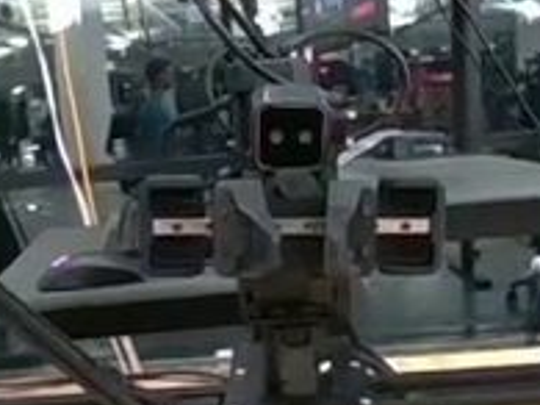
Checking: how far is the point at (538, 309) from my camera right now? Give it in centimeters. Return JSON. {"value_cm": 350}
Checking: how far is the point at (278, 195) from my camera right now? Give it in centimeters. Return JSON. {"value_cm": 57}
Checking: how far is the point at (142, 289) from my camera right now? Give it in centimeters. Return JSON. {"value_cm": 106}
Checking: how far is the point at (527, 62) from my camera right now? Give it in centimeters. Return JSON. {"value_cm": 403}
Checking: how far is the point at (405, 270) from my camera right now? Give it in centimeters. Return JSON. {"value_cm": 59}
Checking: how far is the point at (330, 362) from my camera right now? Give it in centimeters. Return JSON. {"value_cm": 76}
